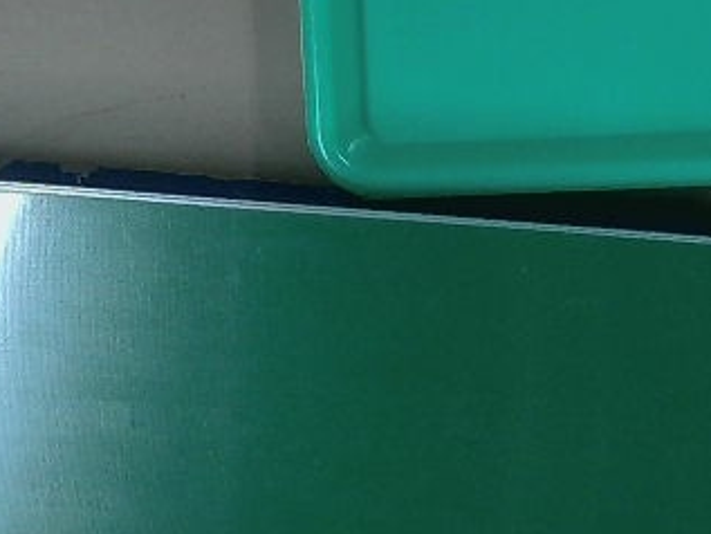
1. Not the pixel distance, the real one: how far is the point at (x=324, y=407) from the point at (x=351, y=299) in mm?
43 mm
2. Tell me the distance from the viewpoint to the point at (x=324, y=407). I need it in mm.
395 mm
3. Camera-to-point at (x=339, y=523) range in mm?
403 mm
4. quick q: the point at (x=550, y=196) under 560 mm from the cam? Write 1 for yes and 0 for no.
1
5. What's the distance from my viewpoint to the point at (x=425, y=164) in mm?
424 mm
